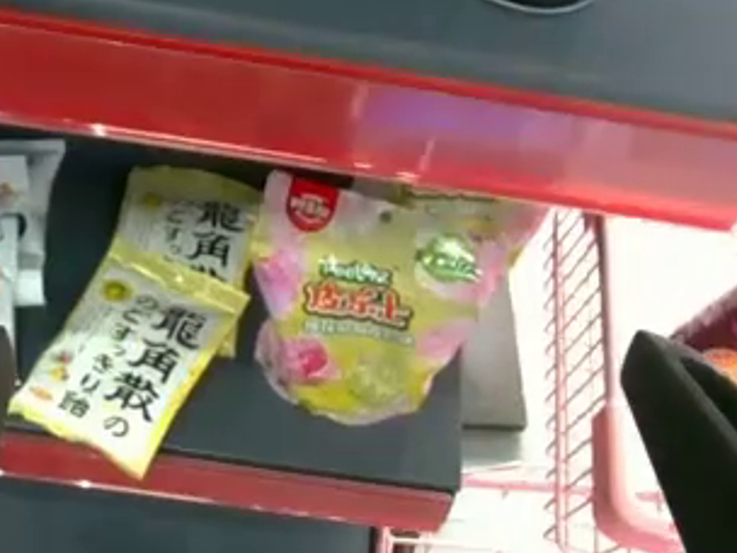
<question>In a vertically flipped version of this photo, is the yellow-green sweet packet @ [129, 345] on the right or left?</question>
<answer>left</answer>
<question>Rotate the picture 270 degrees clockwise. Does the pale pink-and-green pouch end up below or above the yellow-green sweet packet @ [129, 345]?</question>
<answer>above</answer>
